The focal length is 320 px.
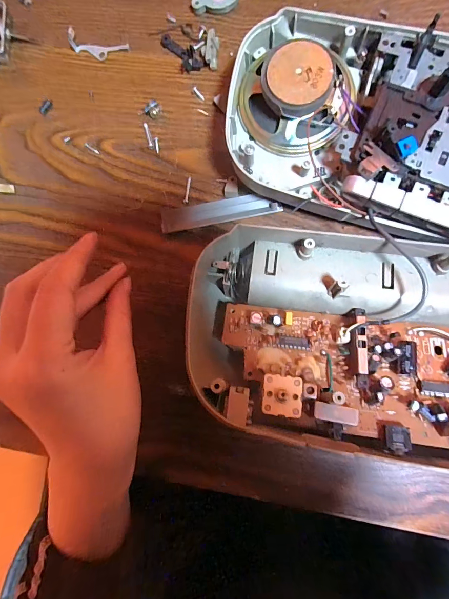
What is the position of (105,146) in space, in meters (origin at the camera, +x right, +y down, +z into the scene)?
(-0.093, -0.119, 0.248)

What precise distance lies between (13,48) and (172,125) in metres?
0.145

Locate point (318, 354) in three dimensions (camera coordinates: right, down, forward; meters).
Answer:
(0.057, 0.033, 0.194)

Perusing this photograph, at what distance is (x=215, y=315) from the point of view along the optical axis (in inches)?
8.67

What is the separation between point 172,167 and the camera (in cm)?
24.3

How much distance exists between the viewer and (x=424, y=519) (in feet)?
0.714

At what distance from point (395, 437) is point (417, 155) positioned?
157mm

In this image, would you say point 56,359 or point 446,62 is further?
point 446,62

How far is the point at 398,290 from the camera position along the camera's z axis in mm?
189

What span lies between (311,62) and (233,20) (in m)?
0.102

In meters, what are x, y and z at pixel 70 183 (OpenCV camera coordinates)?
(-0.120, -0.091, 0.248)

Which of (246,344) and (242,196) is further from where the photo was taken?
(242,196)

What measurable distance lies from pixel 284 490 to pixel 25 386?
0.184 meters

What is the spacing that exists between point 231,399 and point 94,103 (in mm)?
247

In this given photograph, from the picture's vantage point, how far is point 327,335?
0.648 feet

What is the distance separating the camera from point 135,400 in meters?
0.179

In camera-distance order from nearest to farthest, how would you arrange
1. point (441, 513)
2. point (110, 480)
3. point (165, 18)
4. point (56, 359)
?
point (56, 359)
point (110, 480)
point (441, 513)
point (165, 18)

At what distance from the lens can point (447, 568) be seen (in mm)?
414

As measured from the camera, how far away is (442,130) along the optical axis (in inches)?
7.09

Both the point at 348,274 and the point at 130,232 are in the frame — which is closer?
the point at 348,274

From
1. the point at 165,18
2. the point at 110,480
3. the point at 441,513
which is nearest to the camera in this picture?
the point at 110,480

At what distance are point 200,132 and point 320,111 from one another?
3.52 inches

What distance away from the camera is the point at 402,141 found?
171 mm
